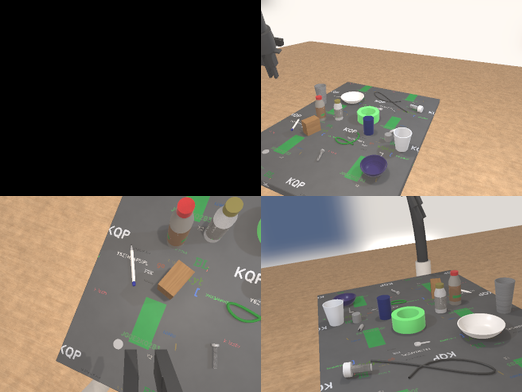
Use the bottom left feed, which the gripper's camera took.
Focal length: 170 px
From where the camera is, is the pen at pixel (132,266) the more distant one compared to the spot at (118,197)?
nope
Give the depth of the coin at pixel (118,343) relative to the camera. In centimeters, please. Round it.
Looks like 41 cm.
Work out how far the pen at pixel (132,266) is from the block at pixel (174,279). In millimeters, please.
Around 122 mm.
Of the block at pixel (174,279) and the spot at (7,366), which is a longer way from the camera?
I'd go with the spot at (7,366).
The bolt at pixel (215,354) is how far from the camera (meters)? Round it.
That's 0.37 m.
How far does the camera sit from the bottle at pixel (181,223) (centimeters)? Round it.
It's about 32 cm away.
